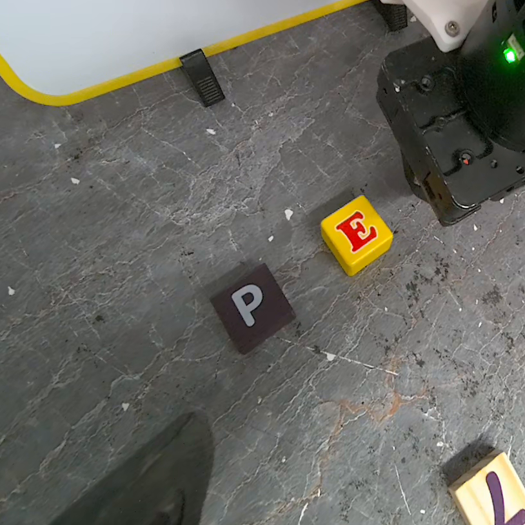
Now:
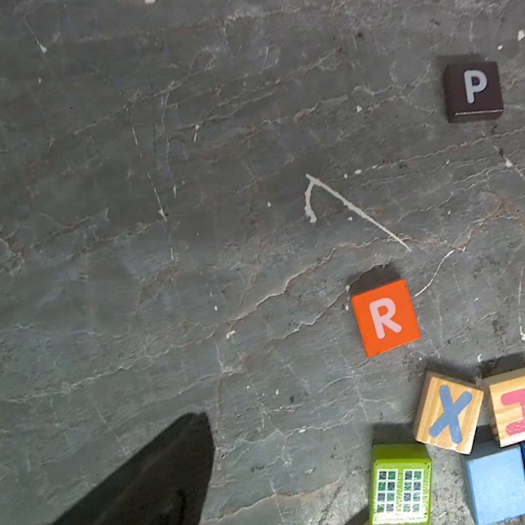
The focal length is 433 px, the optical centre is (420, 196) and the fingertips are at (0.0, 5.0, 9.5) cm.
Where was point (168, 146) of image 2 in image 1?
out of view
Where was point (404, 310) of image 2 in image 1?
out of view
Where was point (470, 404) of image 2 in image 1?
out of view
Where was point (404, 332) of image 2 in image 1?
out of view
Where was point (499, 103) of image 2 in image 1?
[285, 306]
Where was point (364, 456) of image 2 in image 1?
out of view
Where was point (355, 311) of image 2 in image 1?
out of view
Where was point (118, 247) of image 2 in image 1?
out of view
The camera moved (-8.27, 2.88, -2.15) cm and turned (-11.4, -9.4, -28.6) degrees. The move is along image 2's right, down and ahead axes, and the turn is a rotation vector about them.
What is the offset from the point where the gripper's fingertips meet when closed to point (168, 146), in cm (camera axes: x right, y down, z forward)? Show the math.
Match in image 1: out of view, so can't triangulate
Estimated depth ≈ 23.0 cm
Right of the camera ≈ -13.4 cm
Down from the camera ≈ -2.5 cm
From the fingertips = (right, down, depth) - fingertips = (-13.4, -2.5, 23.0) - (0.0, 5.0, 9.5) = (-13.4, -7.5, 13.5) cm
If I closed now, would that point be between the fingertips? no
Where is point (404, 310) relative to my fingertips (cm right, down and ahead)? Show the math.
Match in image 1: out of view, so can't triangulate
Estimated depth ≈ 22.3 cm
Right of the camera ≈ -0.8 cm
Down from the camera ≈ 5.5 cm
From the fingertips = (right, down, depth) - fingertips = (-0.8, 5.5, 22.3) - (0.0, 5.0, 9.5) = (-0.8, 0.5, 12.8) cm
If I closed now, would that point be between the fingertips? no
